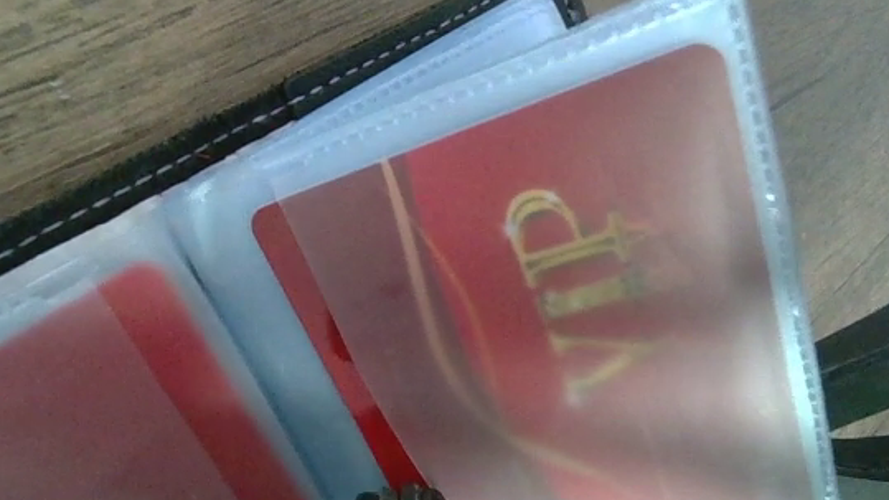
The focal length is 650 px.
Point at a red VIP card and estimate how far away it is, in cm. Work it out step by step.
Position in the image: (541, 283)
Edges: (387, 471), (775, 325)
Size in pixels = sqrt((775 - 387)**2 + (471 - 325)**2) = 415 px
Actual size ~ 5.2 cm
Depth = focal length * actual size / size in pixels = 650 * 5.2 / 415 = 8.1 cm
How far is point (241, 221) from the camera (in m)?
0.076
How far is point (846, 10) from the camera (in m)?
0.165
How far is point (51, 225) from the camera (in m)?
0.072
